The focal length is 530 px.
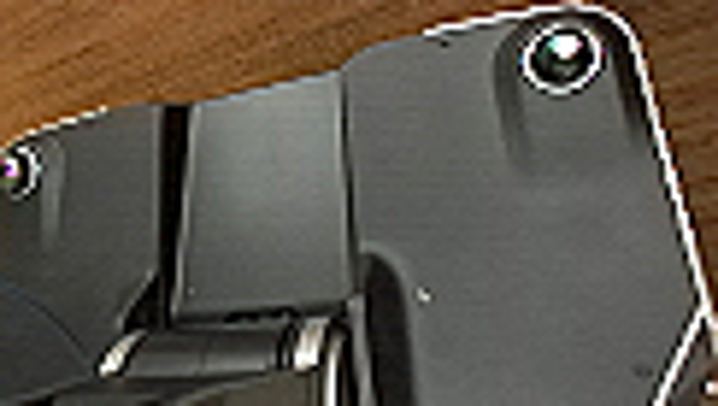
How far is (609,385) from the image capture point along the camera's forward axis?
0.386 metres

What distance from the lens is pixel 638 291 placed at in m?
0.394

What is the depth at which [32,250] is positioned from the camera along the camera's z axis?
1.739 feet

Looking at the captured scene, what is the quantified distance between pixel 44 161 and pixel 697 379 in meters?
0.617

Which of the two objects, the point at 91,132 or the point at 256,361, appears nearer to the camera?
the point at 256,361

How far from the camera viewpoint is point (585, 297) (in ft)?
1.314

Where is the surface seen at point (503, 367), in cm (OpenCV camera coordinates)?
(10.4, 12.1, 39.9)

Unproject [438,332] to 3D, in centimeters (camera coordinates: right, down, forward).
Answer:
(5.9, 9.9, 41.0)

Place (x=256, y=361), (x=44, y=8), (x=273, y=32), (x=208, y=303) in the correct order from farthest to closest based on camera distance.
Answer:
(x=44, y=8) > (x=273, y=32) > (x=208, y=303) > (x=256, y=361)

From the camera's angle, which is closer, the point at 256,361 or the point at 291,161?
the point at 256,361

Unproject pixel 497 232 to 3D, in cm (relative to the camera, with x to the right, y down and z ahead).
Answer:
(10.5, 2.3, 42.3)

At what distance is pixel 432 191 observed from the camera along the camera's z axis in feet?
1.447

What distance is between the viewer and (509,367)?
1.309 ft

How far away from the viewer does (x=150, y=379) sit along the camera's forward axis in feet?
1.049

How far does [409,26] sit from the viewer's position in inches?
28.01

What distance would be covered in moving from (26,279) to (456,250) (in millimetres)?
436

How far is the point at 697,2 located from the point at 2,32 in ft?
3.423

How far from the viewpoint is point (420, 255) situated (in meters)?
0.428

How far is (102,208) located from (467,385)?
1.256 ft

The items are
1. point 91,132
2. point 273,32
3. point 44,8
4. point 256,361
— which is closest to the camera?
point 256,361

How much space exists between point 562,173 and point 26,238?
52.3cm

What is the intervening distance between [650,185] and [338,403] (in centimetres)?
27.2

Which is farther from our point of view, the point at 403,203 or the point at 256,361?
the point at 403,203
